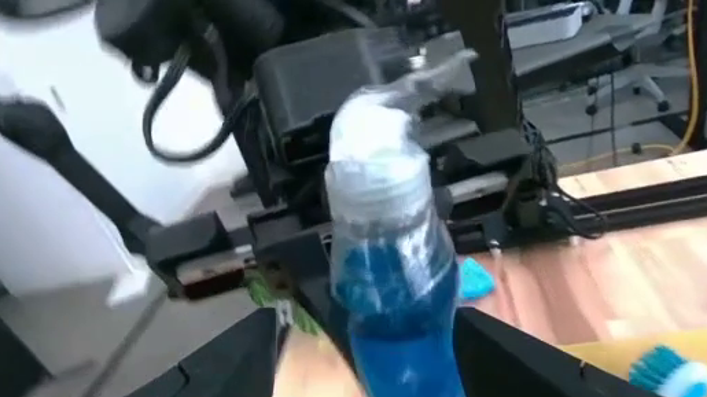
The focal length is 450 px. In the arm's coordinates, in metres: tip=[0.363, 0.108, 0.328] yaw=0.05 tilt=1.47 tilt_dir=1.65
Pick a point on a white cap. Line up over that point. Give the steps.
White cap: at (372, 138)
Where the gripper would land: below the image
Gap right in the image ≈ 0.013 m
Gap up in the image ≈ 0.038 m
Image right, in the arm's axes = (cos(yaw), sin(yaw)) = (cos(0.05), sin(0.05)) = (0.999, 0.050)
Image up, in the arm's axes = (-sin(yaw), cos(yaw)) = (-0.050, 0.999)
Move = gap right × image right + gap up × image up = 0.013 × (0.999, 0.050) + 0.038 × (-0.050, 0.999) = (0.011, 0.039) m
Goal = tip + move = (0.363, 0.108) + (0.011, 0.039) = (0.374, 0.147) m
Distance to move = √(0.011² + 0.039²) = 0.041 m
Lined up before moving (within 0.02 m)? 0.041 ≥ 0.02, so no
